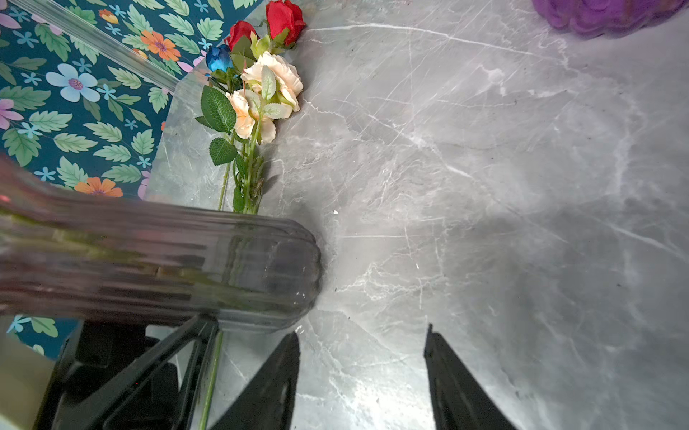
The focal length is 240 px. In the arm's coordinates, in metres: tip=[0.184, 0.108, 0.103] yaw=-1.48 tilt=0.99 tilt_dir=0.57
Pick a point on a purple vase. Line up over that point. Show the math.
Purple vase: pixel (592, 18)
Spot straight below the gripper: (436, 327)
Error right in the image ≈ 0.125 m
Error up in the image ≈ 0.170 m
Image right, in the arm's axes = (cos(yaw), sin(yaw)) = (cos(-1.48), sin(-1.48)) = (0.091, -0.996)
Image up, in the arm's axes = (-sin(yaw), cos(yaw)) = (0.996, 0.091)
Move = error right × image right + error up × image up = 0.125 × (0.091, -0.996) + 0.170 × (0.996, 0.091) = (0.181, -0.109) m
Goal = tip + move = (0.184, 0.108) + (0.181, -0.109) = (0.365, -0.001) m
Distance to move = √(0.181² + (-0.109)²) = 0.211 m
Already lined up (within 0.02 m)? 0.211 ≥ 0.02, so no
